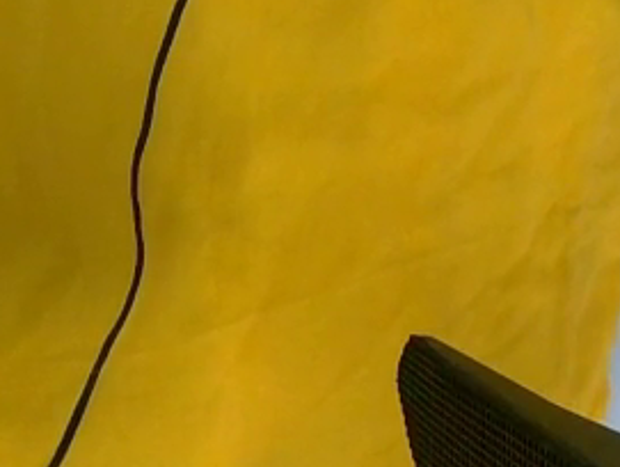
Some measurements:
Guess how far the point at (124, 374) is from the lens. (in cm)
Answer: 16.3 cm
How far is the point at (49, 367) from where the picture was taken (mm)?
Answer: 150 mm
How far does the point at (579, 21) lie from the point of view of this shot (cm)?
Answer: 23.3 cm
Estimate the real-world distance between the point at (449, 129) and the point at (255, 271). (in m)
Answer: 0.060 m
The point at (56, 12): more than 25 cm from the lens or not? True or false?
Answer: False
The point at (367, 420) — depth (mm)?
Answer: 226 mm
